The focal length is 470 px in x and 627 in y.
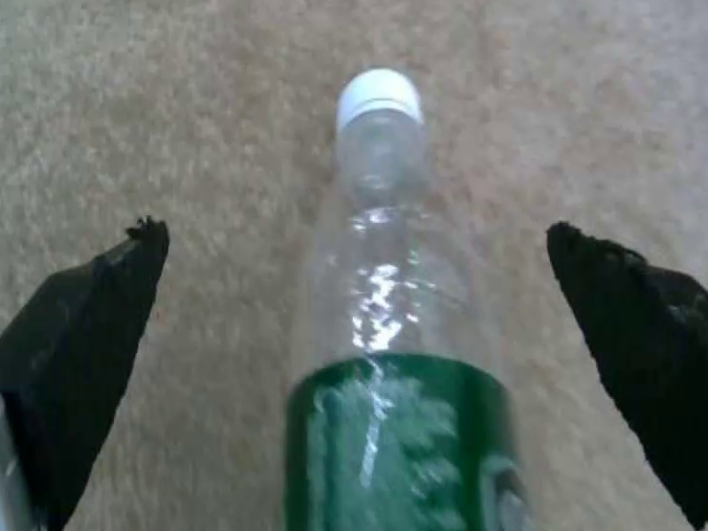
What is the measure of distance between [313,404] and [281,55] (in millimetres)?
146

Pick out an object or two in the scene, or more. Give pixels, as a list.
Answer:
- clear bottle (383,276)

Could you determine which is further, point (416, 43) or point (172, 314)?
point (416, 43)

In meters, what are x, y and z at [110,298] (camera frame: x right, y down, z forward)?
(-0.047, 0.005, 0.087)

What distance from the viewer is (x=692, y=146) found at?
0.883ft

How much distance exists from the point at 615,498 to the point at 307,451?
0.125 m

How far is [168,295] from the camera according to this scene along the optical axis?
15.2 cm

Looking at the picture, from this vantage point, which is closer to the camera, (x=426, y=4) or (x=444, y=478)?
(x=444, y=478)

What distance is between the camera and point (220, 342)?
0.151m

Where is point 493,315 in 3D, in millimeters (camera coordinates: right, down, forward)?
(54, 14, 185)

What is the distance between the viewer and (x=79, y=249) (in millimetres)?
149

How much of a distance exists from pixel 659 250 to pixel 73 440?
24.5cm

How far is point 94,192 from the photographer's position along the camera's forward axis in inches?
6.24

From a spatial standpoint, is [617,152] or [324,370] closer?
[324,370]

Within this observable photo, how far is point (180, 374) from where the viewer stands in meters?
0.143

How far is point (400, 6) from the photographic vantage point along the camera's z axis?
250 mm

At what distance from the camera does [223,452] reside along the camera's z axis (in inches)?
5.46

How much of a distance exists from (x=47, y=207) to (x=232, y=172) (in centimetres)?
6.5
